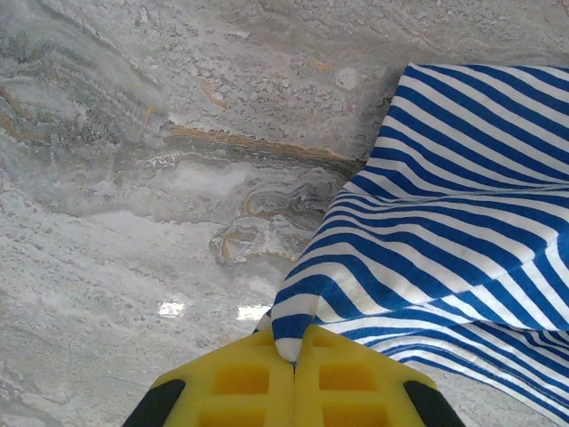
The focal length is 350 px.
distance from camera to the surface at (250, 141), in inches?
Close to 6.7 in.

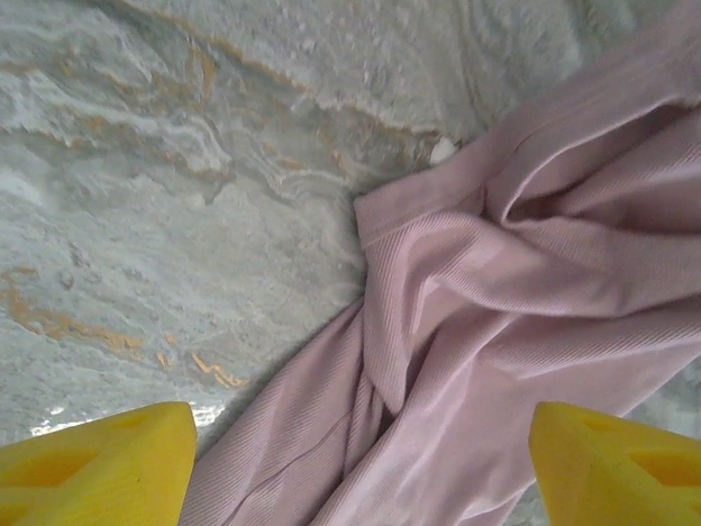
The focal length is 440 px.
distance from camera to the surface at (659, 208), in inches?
Close to 8.3 in.

